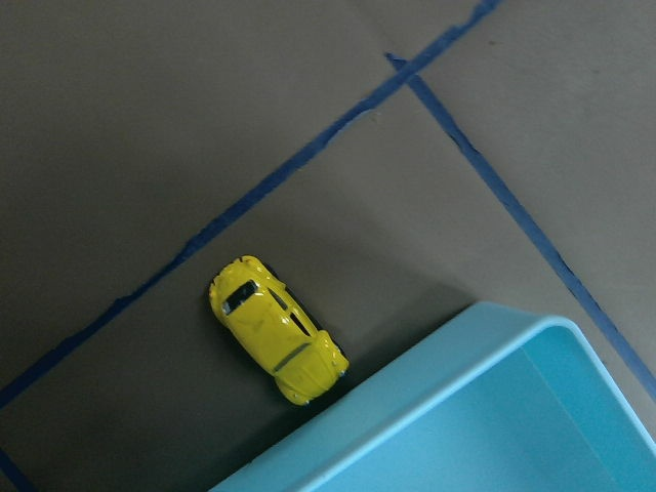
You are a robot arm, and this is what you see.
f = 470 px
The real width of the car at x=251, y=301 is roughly 0.046 m.
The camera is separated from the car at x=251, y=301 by 0.294 m.
